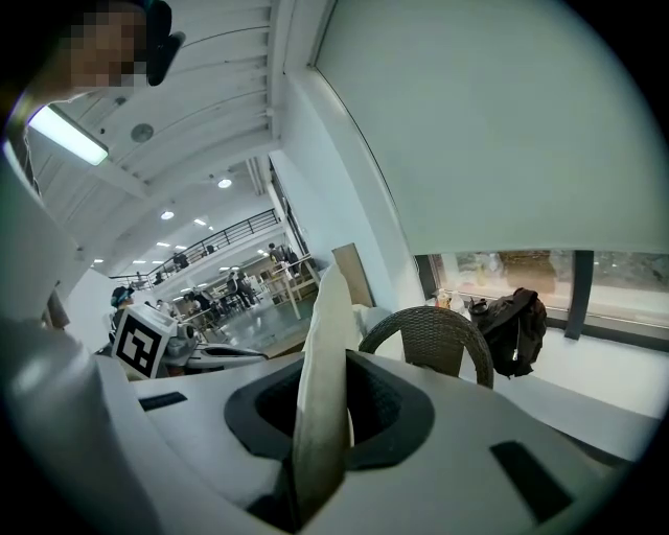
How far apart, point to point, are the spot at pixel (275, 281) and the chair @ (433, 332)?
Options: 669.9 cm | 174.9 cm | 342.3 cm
342.3 cm
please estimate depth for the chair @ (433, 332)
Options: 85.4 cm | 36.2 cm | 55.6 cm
55.6 cm
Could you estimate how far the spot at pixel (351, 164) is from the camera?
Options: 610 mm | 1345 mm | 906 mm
906 mm
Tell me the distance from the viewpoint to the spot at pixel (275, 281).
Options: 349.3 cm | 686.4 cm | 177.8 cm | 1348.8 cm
349.3 cm
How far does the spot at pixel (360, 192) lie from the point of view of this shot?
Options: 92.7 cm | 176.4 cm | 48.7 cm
92.7 cm
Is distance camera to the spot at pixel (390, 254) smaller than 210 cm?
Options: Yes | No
Yes
